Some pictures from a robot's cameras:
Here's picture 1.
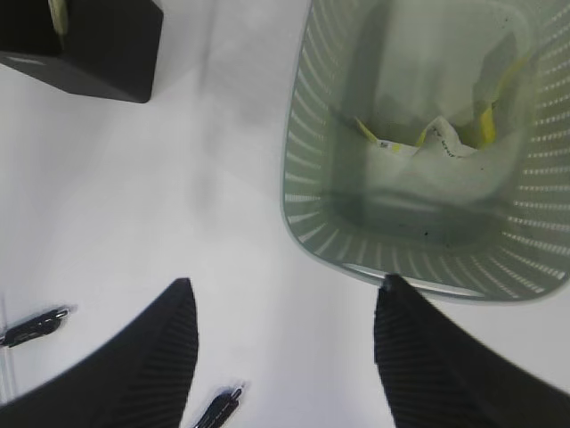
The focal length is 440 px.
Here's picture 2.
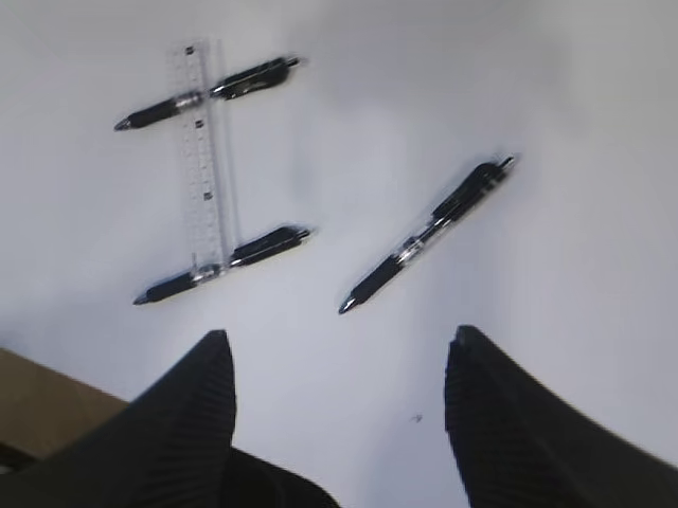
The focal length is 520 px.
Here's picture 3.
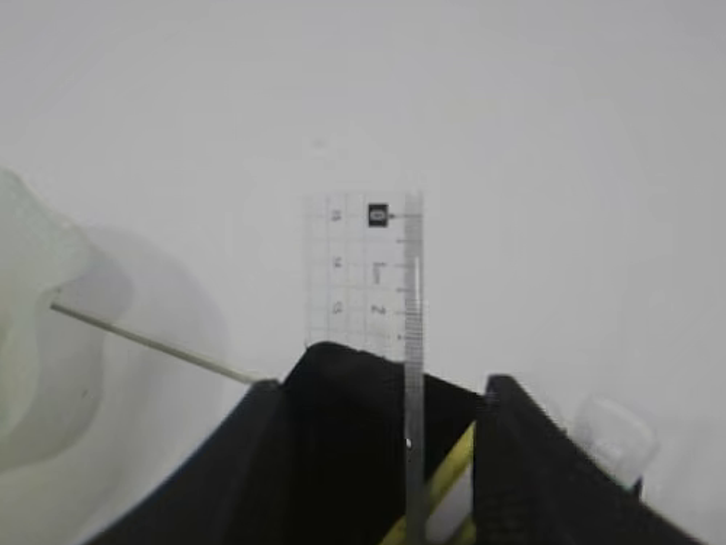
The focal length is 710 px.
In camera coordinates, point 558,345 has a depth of 295 millimetres.
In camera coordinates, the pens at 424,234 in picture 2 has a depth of 324 millimetres.
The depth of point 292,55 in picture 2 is 346 millimetres.
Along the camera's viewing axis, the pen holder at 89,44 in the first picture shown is 262 millimetres out.
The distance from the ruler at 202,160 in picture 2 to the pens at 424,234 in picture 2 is 165 millimetres.
